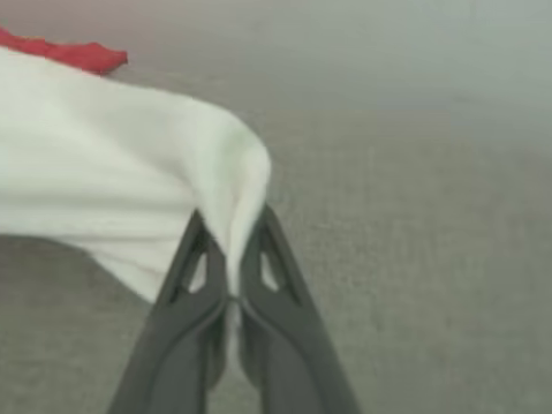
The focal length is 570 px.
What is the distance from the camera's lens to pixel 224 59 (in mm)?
442

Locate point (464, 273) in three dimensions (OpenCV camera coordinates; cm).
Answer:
(7.6, 2.7, 23.3)

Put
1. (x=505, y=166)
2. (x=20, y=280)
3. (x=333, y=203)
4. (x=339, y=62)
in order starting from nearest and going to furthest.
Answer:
(x=20, y=280), (x=333, y=203), (x=505, y=166), (x=339, y=62)

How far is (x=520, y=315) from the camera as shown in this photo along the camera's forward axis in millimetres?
228

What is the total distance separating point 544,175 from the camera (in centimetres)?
28.9

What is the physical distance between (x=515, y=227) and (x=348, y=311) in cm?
9.7

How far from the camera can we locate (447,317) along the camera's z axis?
219mm

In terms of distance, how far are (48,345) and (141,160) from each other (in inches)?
3.28

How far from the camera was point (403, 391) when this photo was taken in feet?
0.644

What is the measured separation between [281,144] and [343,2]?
18.4 centimetres

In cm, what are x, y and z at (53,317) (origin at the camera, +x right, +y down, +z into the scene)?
(-7.4, 3.7, 18.2)

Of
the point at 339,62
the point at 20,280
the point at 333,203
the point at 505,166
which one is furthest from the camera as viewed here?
the point at 339,62

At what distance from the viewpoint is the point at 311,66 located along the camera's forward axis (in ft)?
1.441

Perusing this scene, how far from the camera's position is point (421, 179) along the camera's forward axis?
0.263 meters

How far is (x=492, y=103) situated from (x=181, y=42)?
25.0 cm

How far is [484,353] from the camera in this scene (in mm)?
213

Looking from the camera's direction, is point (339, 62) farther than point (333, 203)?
Yes

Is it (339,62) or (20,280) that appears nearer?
(20,280)

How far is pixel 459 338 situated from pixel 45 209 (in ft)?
0.512

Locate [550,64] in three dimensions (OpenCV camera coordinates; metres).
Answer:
(0.199, -0.104, 0.420)

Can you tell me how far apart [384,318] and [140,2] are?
0.309 meters

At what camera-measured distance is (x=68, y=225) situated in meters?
0.135
